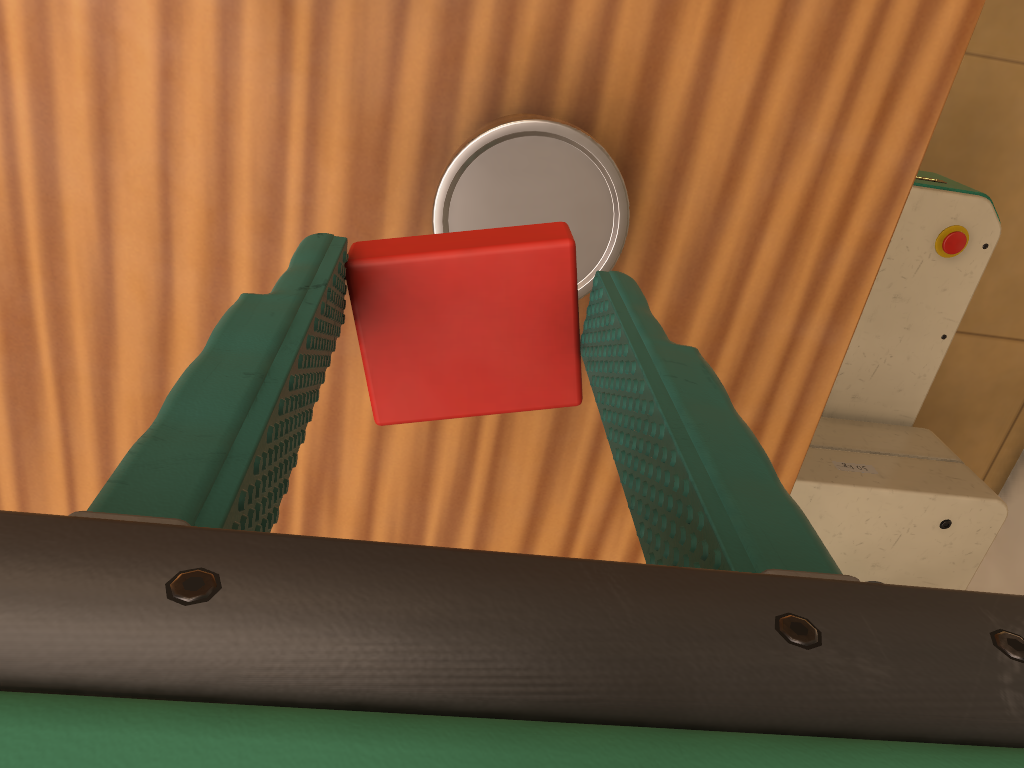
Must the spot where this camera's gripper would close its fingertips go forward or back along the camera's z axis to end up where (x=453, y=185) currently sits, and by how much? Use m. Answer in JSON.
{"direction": "forward", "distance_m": 0.124}

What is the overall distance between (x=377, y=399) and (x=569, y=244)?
68 mm

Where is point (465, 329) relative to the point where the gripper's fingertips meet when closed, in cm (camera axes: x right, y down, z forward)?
(-0.1, 0.9, -0.2)

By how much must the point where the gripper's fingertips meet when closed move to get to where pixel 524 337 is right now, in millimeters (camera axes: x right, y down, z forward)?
(15, 11, 0)

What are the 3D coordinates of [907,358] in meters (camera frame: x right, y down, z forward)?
(0.609, -0.039, 1.177)

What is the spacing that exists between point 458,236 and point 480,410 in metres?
0.049

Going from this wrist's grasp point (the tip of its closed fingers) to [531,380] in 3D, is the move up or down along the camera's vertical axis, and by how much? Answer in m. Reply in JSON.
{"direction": "down", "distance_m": 0.023}

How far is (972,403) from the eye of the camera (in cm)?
148.7

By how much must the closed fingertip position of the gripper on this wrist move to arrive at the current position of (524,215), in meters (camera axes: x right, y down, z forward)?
(0.017, -0.051, 0.133)

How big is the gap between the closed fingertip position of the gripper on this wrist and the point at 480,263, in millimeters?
13

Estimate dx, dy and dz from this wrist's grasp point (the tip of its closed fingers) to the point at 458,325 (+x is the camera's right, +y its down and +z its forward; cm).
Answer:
(-0.3, 0.8, -0.3)

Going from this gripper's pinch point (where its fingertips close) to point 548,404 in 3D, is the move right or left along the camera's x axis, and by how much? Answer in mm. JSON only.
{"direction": "right", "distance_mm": 22}

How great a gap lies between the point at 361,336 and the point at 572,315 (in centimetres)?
5.7

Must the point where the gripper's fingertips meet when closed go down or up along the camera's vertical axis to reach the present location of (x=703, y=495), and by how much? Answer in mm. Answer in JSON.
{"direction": "down", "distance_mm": 41}

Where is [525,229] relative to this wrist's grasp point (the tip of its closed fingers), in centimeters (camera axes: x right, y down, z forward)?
(1.5, -1.7, -0.2)

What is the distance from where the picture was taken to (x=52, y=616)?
6.4 cm

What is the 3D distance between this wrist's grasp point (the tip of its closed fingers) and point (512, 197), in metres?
0.142

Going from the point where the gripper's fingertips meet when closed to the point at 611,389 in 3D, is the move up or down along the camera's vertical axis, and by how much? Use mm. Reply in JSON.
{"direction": "down", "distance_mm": 25}

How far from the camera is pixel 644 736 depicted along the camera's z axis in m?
0.063

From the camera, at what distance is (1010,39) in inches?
46.25
